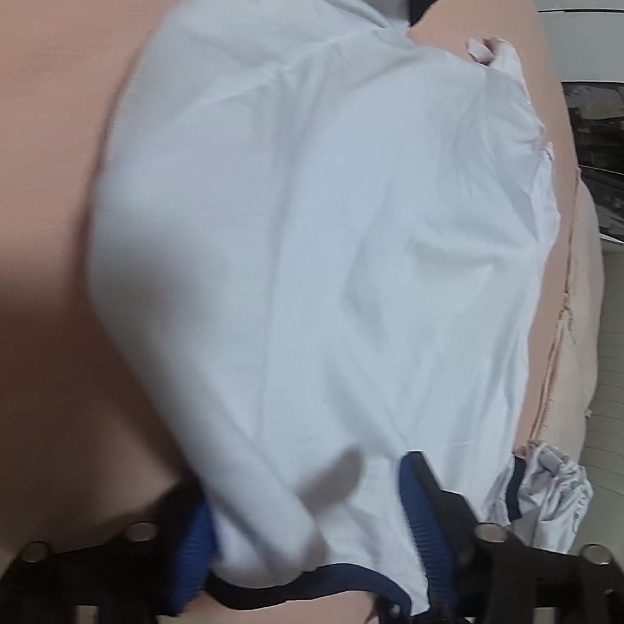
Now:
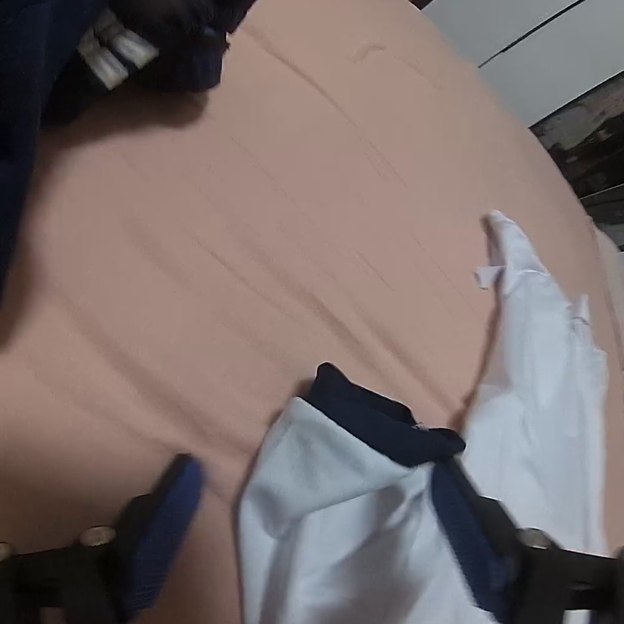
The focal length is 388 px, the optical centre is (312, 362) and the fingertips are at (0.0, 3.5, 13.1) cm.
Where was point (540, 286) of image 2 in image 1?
[522, 94]
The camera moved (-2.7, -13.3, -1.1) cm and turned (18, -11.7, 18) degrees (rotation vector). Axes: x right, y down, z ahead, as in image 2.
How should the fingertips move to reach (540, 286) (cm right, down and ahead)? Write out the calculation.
Same point in image 1: (522, 94)
Lens distortion: too large to triangulate
Estimated depth ~ 27.0 cm
Right of the camera ~ 18.4 cm
Down from the camera ~ -6.2 cm
From the fingertips = (right, down, depth) - fingertips = (18.4, -6.2, 27.0) - (0.0, 3.5, 13.1) = (18.4, -9.7, 13.9) cm
Between the fingers? no
